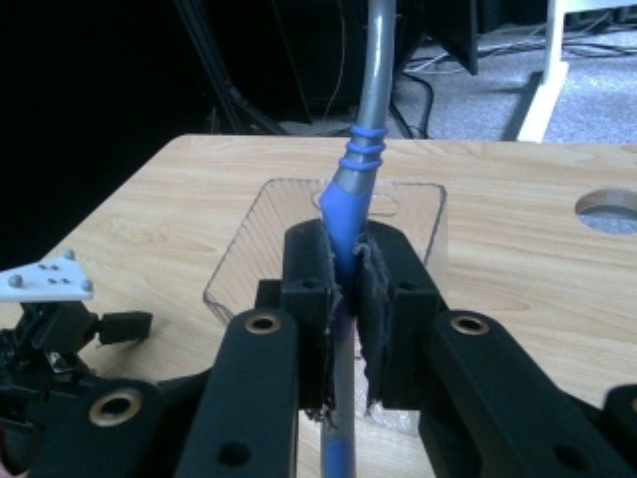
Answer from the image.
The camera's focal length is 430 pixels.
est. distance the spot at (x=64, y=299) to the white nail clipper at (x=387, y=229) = no white nail clipper visible
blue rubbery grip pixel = (x=351, y=190)
